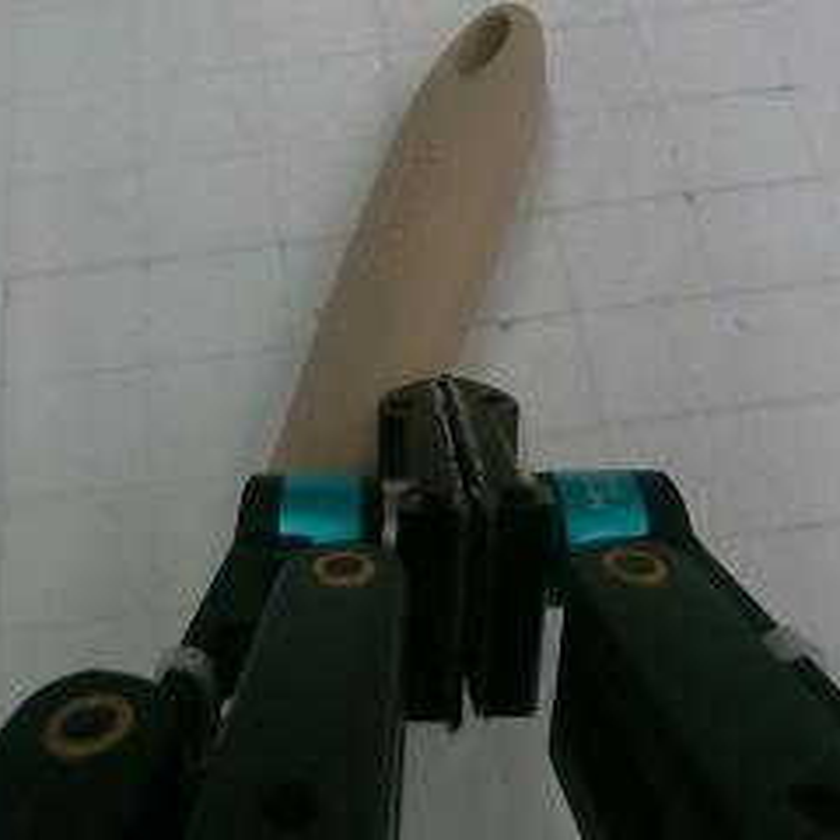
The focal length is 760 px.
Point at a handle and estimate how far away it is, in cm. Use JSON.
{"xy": [439, 204], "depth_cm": 9.6}
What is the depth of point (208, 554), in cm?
11.4
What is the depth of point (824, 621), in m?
0.11
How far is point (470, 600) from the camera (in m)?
0.08
